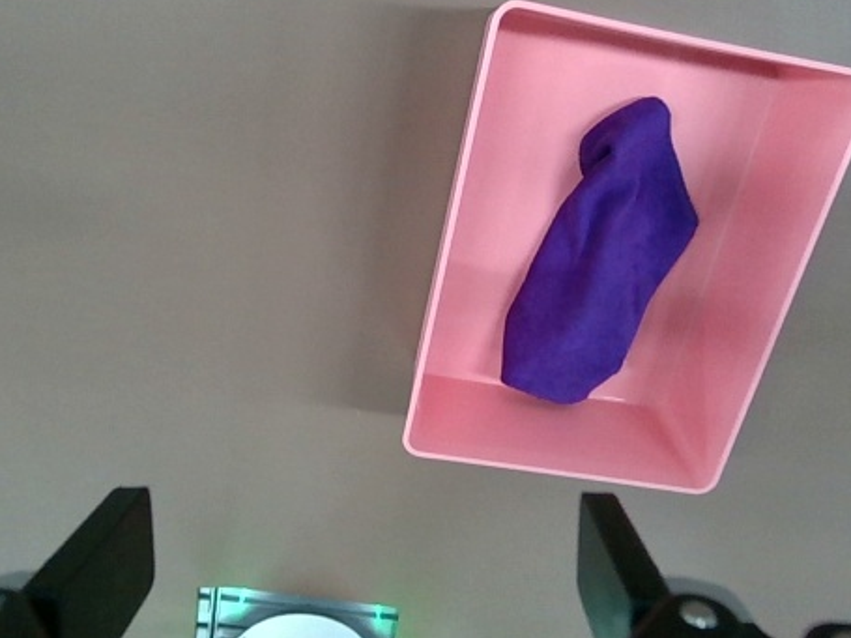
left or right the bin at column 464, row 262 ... right
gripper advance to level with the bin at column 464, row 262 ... 419 mm
